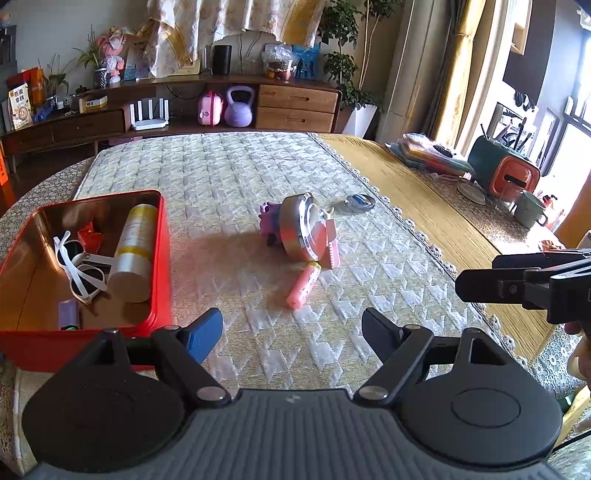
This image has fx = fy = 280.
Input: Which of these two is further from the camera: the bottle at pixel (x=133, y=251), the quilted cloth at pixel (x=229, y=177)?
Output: The farther one is the quilted cloth.
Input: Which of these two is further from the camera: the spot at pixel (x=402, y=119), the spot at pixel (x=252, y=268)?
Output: The farther one is the spot at pixel (x=402, y=119).
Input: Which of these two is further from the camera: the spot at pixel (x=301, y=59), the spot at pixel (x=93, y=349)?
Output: The farther one is the spot at pixel (x=301, y=59).
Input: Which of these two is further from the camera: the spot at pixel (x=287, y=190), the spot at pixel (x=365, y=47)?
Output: The farther one is the spot at pixel (x=365, y=47).
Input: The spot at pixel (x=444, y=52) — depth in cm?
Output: Estimated at 128.9 cm.
